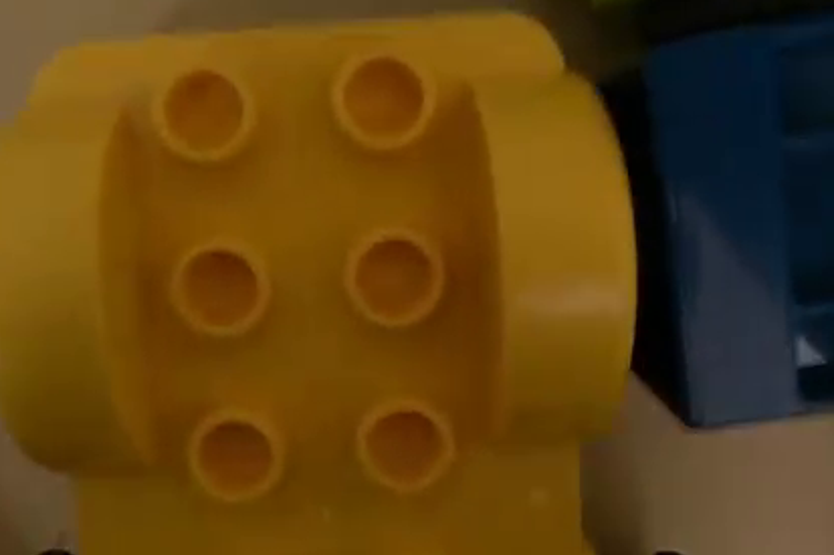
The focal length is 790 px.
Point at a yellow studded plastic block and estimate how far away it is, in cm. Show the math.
Location: (303, 275)
Opposite edges: (2, 410), (616, 400)
Apparent size = √((616 − 2)² + (410 − 400)²) = 614 px
Actual size ≈ 5.2 cm
Depth = focal length × actual size / apparent size = 790 × 5.2 / 614 = 6.7 cm
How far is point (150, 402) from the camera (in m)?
0.07
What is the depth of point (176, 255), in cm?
7.0
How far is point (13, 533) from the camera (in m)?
0.11
